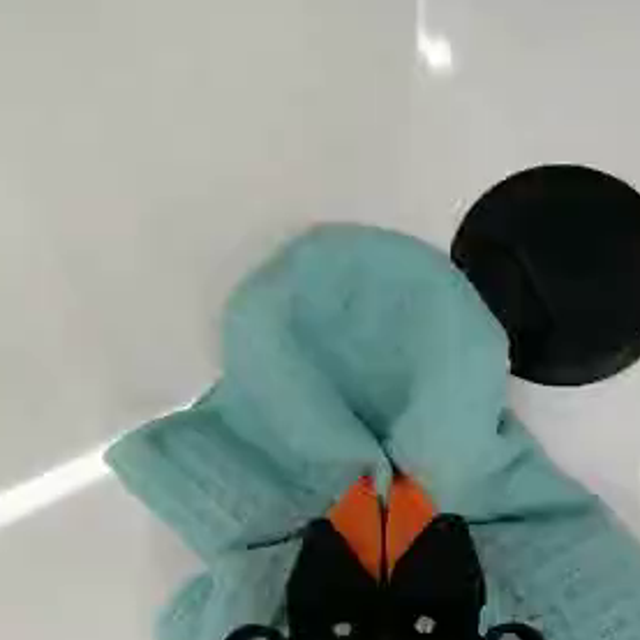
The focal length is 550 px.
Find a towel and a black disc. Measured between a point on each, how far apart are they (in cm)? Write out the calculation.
Towel: pixel (366, 354), depth ~ 20.9 cm
Black disc: pixel (560, 246), depth ~ 22.1 cm
Difference across the image ~ 8.9 cm
Depth difference = 22.1 - 20.9 = 1.2 cm
Total distance = sqrt(difference across the image**2 + depth difference**2) = sqrt(8.9**2 + 1.2**2) = 9.0 cm
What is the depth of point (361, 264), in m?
0.211
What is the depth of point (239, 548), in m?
0.197
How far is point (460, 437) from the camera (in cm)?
19.9
